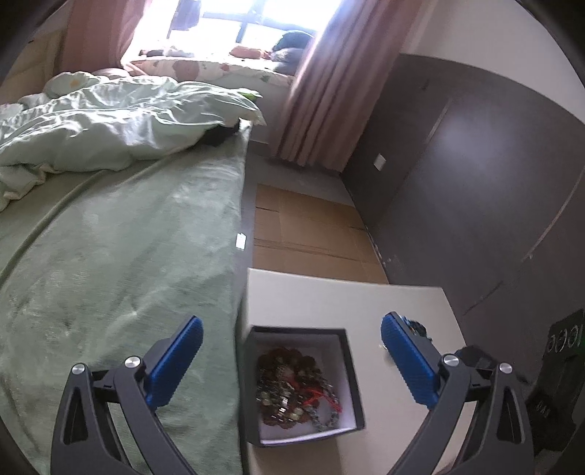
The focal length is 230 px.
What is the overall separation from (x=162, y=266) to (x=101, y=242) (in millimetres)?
119

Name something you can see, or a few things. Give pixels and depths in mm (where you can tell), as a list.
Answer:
- dark box (350,369): 204 mm
- green bed (128,238): 276 mm
- pale table (329,296): 335 mm
- rumpled quilt (109,121)

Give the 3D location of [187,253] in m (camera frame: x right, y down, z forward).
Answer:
(-0.152, 0.005, 0.303)

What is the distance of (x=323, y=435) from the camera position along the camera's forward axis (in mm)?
150

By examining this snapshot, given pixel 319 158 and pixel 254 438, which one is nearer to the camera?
pixel 254 438

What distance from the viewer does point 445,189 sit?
0.795 meters

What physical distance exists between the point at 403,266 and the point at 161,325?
1.057 m

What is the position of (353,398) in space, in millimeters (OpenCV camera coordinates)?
(62, 149, 184)

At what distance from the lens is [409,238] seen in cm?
99.7

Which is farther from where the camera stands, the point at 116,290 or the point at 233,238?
the point at 233,238

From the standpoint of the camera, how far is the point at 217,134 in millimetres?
553

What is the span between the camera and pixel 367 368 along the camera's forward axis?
26.7 centimetres

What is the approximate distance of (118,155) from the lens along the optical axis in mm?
348

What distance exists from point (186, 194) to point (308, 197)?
1080 millimetres

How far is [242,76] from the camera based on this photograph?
1.147 metres

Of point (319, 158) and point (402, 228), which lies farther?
point (319, 158)

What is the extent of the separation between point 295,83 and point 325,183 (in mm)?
777

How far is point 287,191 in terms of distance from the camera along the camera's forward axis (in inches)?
54.04
